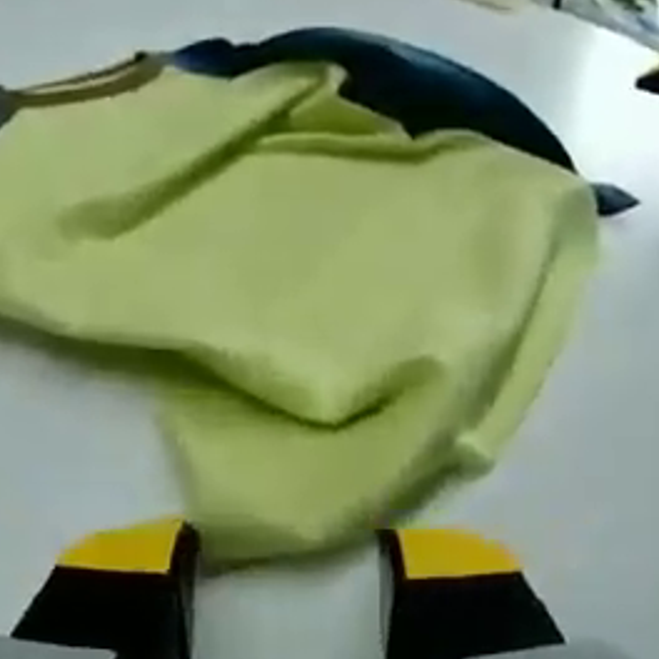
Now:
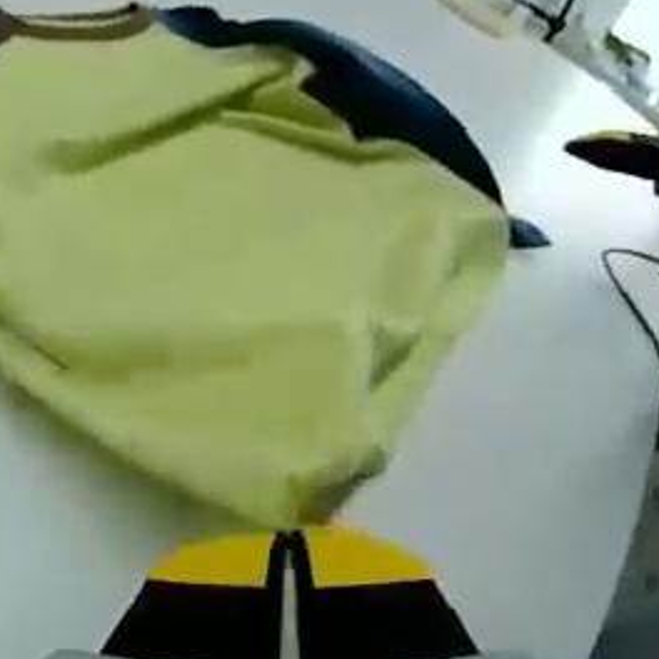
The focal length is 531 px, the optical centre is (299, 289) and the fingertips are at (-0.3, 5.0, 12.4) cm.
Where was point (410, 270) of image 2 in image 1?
[503, 258]
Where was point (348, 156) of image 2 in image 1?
[405, 155]
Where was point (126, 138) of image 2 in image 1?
[163, 186]
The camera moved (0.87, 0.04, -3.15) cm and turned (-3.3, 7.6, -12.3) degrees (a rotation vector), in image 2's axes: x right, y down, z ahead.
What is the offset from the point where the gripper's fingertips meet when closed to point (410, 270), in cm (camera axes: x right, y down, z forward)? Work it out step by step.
Same point in image 1: (503, 258)
Lens distortion: too large to triangulate
Depth by eye ~ 27.5 cm
Right of the camera = (x - centre x) * depth / focal length = (410 - 299) * 27.5 / 531 = 5.7 cm
Down from the camera = (y - centre y) * depth / focal length = (270 - 289) * 27.5 / 531 = -1.0 cm
Offset = (right, down, depth) - fingertips = (5.7, -1.0, 27.5) - (-0.3, 5.0, 12.4) = (6.0, -6.0, 15.1) cm
Between the fingers? no
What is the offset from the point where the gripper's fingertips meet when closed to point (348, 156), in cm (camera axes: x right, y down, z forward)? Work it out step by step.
Same point in image 1: (405, 155)
Lens distortion: too large to triangulate
Depth by eye ~ 33.3 cm
Right of the camera ~ 3.1 cm
Down from the camera ~ -8.5 cm
Offset = (right, down, depth) - fingertips = (3.1, -8.5, 33.3) - (-0.3, 5.0, 12.4) = (3.4, -13.5, 20.9) cm
Between the fingers? no
